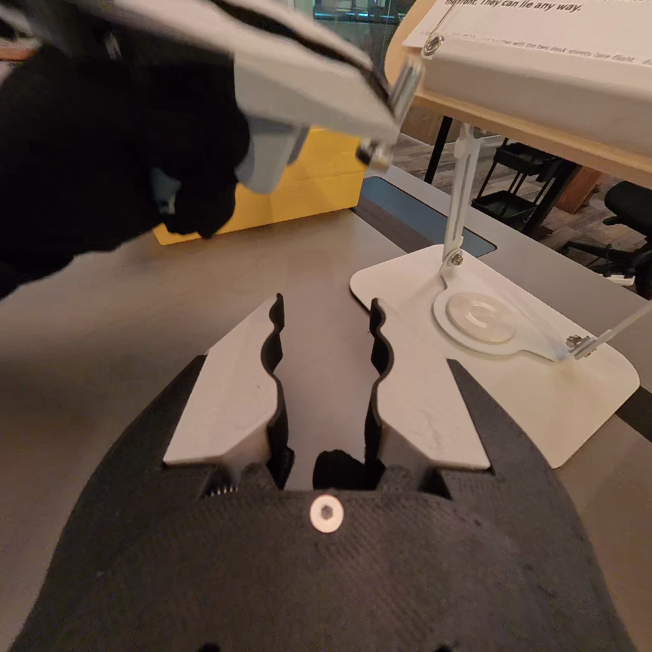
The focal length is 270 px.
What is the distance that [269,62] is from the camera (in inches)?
3.60

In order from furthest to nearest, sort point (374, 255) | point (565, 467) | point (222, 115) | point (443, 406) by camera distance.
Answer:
point (374, 255)
point (565, 467)
point (222, 115)
point (443, 406)

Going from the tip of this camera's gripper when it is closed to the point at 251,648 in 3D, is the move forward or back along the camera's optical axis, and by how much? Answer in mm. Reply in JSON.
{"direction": "back", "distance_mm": 116}

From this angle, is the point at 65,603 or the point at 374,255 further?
the point at 374,255

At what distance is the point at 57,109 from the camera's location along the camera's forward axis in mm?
113

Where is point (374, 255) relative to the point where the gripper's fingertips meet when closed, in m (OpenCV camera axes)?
(0.058, -0.070, 0.177)

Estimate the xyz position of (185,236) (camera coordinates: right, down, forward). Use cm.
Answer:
(-16.4, -10.4, 32.0)

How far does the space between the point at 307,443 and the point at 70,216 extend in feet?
0.609

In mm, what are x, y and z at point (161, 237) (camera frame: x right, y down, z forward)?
(-183, -98, 305)

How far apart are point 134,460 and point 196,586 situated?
0.106ft

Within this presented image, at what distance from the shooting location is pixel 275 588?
0.041 meters

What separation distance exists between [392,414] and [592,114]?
0.500ft

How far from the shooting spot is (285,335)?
241 millimetres

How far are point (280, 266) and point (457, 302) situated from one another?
0.615 ft

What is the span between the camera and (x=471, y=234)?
0.375 m

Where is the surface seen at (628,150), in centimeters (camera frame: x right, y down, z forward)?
(12.6, -7.3, 11.4)

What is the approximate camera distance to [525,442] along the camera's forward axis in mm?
67

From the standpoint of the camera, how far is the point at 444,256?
0.956 feet

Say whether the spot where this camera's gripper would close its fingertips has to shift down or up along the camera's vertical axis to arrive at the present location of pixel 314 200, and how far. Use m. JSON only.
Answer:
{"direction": "up", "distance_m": 0.151}

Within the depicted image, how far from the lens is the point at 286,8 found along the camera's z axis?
119 millimetres

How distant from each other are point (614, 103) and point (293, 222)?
30.9cm

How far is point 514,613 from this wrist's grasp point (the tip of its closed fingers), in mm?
129

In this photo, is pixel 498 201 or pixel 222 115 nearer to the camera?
pixel 222 115

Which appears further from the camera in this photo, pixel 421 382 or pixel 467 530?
pixel 421 382

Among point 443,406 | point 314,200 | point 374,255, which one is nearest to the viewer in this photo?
point 443,406

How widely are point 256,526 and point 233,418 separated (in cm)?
2.9

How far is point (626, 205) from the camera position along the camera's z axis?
1100 mm
